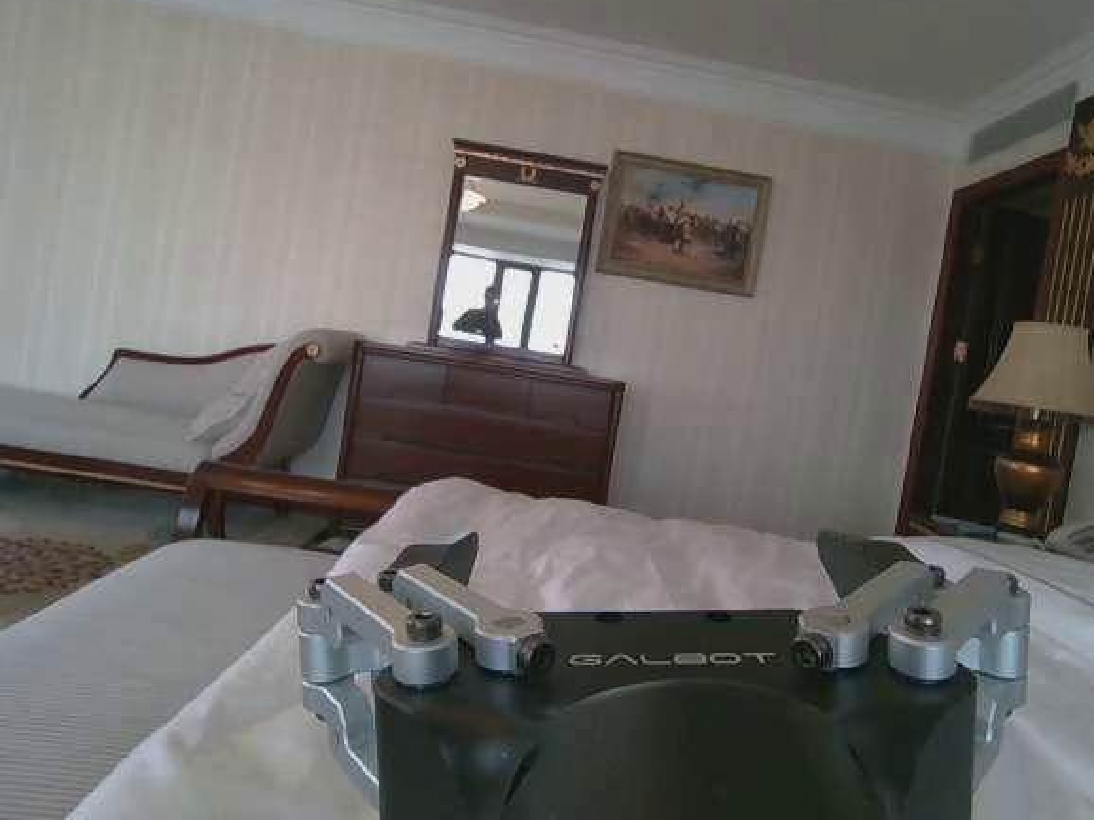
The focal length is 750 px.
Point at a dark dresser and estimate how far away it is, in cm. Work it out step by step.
Pixel: (436, 411)
Opposite edges: (348, 407), (614, 445)
Apparent span = √((614 - 348)² + (445 - 407)²) = 269 px
Real span ≈ 113.9 cm
Depth = focal length × real span / apparent span = 750 × 113.9 / 269 = 317.6 cm
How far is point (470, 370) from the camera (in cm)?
317.6
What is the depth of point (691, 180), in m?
3.714
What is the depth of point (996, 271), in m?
3.678
